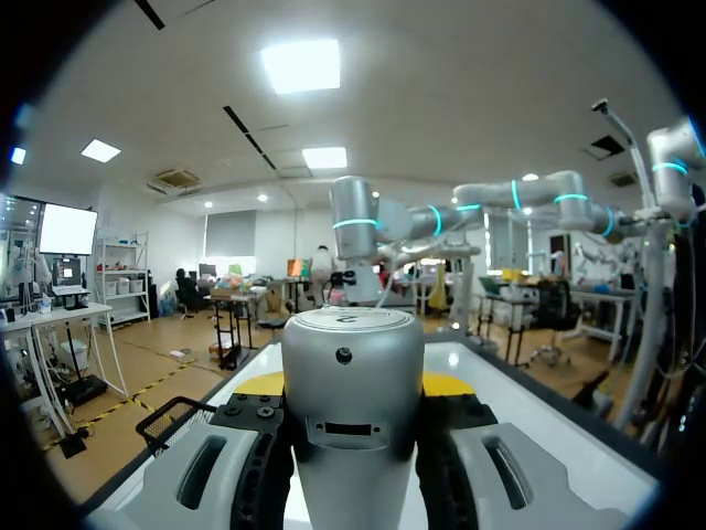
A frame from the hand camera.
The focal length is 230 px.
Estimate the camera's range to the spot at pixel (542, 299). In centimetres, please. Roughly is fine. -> 206
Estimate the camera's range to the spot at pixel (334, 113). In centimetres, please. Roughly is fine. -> 206
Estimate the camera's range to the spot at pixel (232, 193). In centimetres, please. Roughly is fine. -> 395
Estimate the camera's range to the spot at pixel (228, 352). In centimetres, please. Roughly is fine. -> 209
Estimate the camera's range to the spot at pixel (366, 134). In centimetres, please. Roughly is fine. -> 252
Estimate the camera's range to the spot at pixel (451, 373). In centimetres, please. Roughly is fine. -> 47
